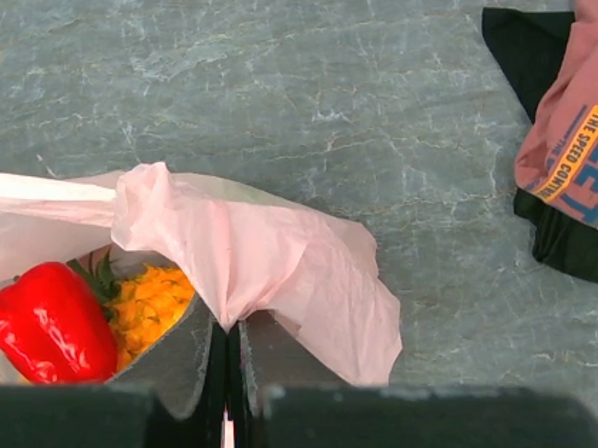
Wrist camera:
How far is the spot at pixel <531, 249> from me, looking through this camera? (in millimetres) 454 mm
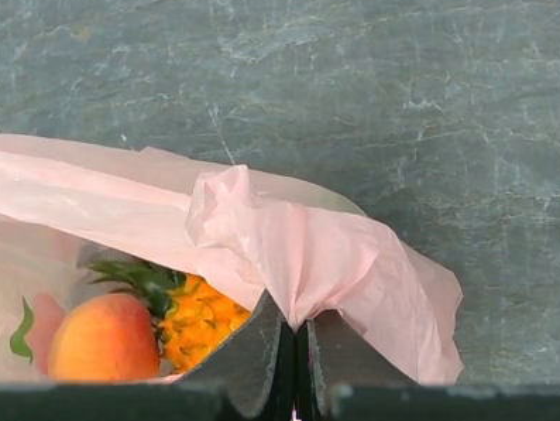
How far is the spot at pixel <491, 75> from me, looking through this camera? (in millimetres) 461 mm
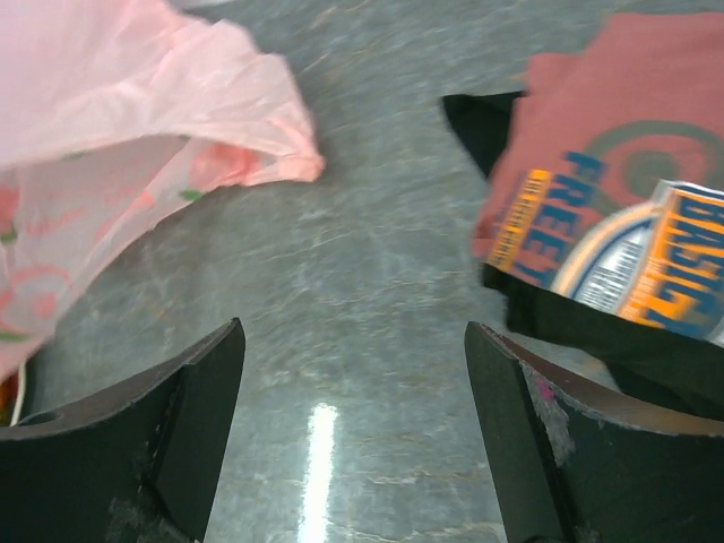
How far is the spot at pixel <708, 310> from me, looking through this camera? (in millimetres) 252 mm
